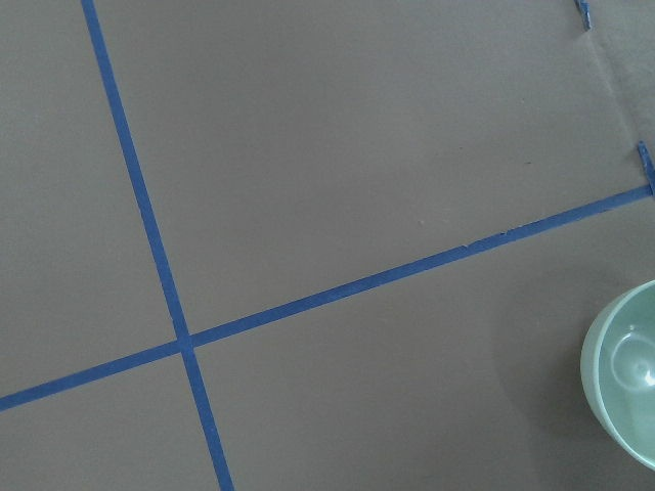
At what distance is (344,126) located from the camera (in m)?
0.393

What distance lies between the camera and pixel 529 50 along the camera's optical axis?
1.324ft

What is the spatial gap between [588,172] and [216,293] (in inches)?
12.55

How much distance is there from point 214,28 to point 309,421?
13.07 inches

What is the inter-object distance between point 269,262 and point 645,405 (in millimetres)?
309

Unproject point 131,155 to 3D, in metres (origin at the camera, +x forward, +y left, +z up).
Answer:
(0.388, 0.160, 0.075)

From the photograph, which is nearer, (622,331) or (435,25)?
(622,331)

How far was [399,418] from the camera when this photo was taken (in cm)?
36.6

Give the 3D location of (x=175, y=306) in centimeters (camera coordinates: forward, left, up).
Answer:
(37.4, 12.0, -4.6)

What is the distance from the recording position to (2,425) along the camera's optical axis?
0.361 metres

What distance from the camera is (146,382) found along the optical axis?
0.367m

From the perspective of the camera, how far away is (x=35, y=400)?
0.364m

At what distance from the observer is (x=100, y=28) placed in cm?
40.1

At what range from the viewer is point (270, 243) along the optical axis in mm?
381

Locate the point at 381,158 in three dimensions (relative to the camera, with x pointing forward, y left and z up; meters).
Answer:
(0.391, -0.044, 0.074)

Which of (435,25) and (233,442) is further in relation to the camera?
(435,25)

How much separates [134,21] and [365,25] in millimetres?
196

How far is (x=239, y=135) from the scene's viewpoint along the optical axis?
39.1cm

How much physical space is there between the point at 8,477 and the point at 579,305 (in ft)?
1.511

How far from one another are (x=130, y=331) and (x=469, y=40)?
0.367 m

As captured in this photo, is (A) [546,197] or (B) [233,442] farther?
(A) [546,197]
